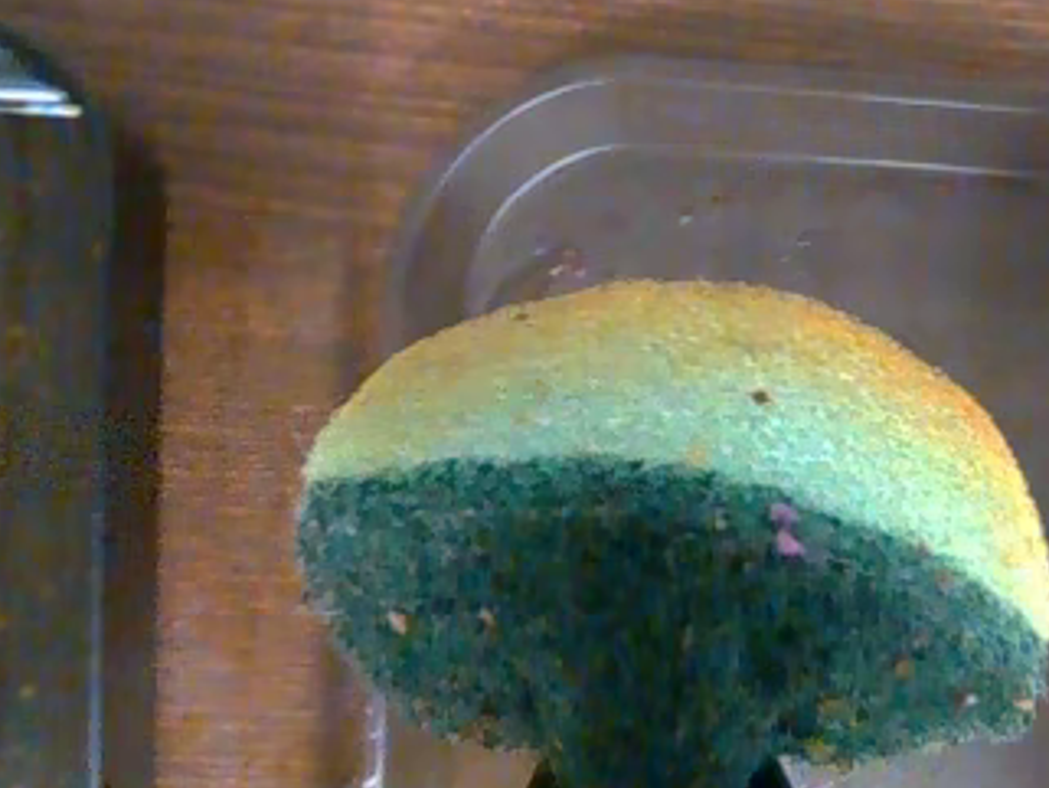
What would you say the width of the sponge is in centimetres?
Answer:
Roughly 3.7cm
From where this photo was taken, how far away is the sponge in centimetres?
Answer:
Roughly 7.2cm
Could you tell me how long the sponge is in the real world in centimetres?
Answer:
Roughly 5.4cm
